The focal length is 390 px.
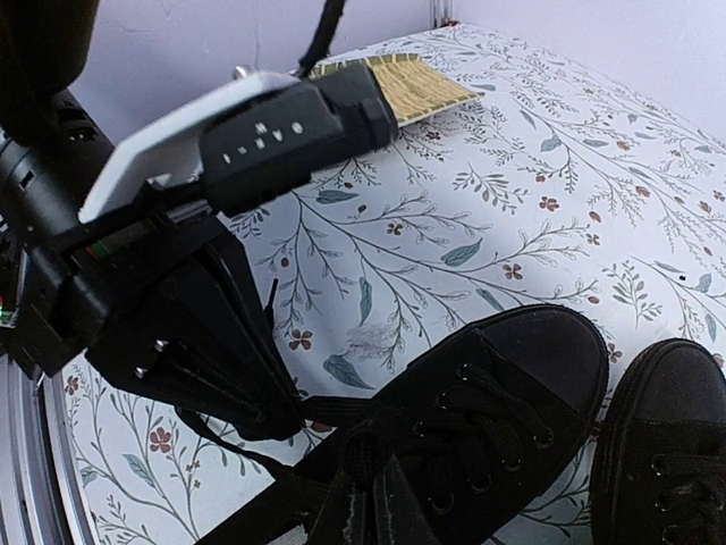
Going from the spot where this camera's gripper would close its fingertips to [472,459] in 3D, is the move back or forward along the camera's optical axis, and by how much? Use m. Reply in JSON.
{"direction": "forward", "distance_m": 0.032}

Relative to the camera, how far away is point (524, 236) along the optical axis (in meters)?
0.256

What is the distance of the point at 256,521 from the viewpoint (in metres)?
0.125

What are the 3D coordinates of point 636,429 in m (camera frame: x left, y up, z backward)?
(-0.121, -0.071, -0.133)

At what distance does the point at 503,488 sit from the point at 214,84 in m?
0.586

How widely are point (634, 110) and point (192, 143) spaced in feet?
1.627

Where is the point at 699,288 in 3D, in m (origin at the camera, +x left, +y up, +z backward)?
(-0.247, -0.013, -0.211)

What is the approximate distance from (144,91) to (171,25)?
0.328ft

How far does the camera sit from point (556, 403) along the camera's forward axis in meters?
0.141

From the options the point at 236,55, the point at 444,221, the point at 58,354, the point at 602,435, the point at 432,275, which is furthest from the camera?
the point at 236,55

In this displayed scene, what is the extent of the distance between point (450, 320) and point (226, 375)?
13.8 cm

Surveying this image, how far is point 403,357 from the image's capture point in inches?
8.26

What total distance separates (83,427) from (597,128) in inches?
20.47

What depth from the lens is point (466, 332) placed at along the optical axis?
0.180 metres

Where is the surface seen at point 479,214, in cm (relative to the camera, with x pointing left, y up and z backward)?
(-8.4, 4.2, -27.4)

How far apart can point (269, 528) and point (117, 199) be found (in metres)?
0.128

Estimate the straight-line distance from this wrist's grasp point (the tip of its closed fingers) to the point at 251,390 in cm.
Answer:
5.6

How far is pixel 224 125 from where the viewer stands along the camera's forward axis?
8.2cm

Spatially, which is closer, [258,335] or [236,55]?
[258,335]

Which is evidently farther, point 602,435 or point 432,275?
point 432,275

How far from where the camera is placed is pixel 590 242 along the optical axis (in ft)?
0.813

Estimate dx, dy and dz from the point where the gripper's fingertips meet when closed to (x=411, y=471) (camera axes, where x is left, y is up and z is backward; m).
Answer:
(-0.015, -0.017, -0.028)

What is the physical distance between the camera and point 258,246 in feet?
0.894

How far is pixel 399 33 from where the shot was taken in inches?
24.18

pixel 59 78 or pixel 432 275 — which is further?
pixel 432 275

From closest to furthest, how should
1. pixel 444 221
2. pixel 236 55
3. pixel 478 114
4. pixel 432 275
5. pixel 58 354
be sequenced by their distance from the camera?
pixel 58 354, pixel 432 275, pixel 444 221, pixel 478 114, pixel 236 55

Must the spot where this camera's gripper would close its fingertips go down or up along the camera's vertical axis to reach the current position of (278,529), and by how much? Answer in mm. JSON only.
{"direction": "down", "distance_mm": 46}
